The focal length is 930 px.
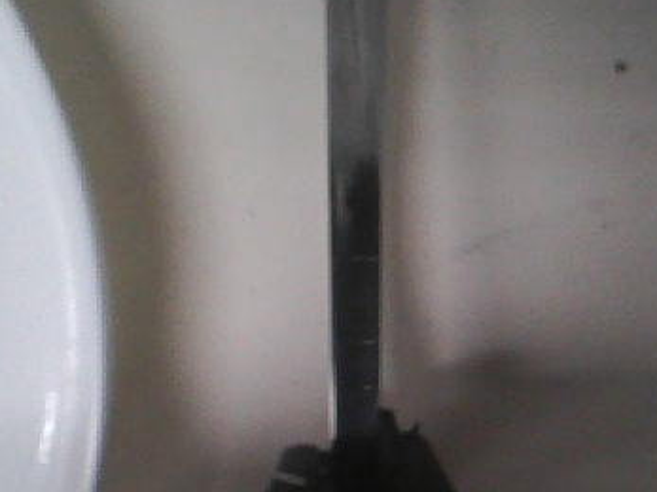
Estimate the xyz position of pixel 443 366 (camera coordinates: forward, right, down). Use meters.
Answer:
(0.131, 0.016, 0.017)

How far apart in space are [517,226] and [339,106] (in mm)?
30

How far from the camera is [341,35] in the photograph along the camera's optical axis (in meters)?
0.133

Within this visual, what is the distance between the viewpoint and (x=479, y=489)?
0.130 m

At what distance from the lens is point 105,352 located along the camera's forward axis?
13.3cm

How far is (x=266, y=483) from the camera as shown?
0.136 meters

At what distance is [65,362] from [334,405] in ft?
0.131

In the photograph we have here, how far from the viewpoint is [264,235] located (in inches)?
5.35

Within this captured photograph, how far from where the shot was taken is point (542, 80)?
12.8cm

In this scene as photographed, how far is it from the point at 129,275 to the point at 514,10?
0.067 meters

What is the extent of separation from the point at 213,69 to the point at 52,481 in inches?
2.55

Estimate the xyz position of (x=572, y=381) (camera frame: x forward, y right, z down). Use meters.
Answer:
(0.127, 0.034, 0.019)

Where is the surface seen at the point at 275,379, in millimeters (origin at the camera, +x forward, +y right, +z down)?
(136, -8, 19)

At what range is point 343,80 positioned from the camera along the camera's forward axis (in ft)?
0.436

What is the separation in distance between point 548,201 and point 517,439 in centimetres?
3.3

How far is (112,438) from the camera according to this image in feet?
0.461

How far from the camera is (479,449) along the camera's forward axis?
0.130 m

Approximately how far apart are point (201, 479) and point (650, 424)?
0.064 m
